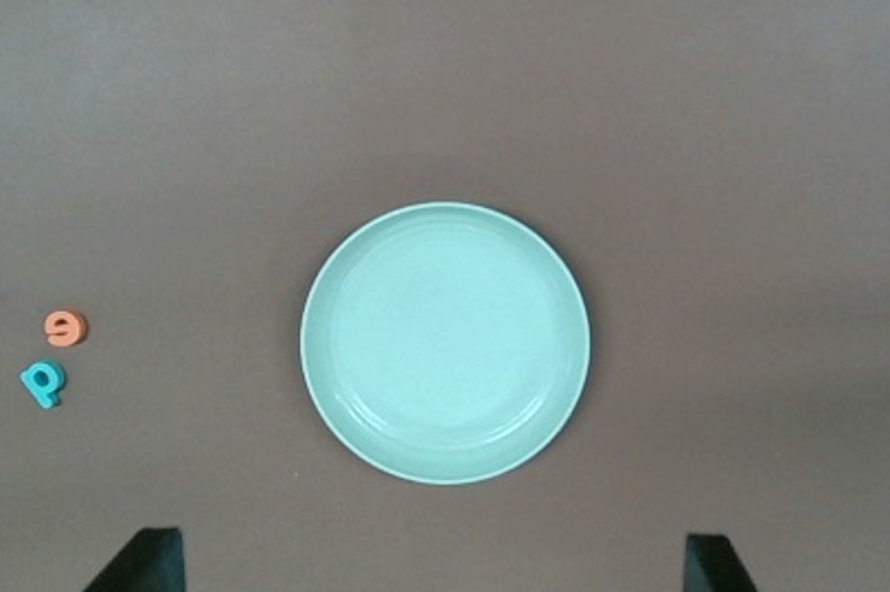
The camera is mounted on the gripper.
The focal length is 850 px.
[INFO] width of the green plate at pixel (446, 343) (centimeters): 20.0
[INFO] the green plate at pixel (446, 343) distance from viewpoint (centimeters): 60.0
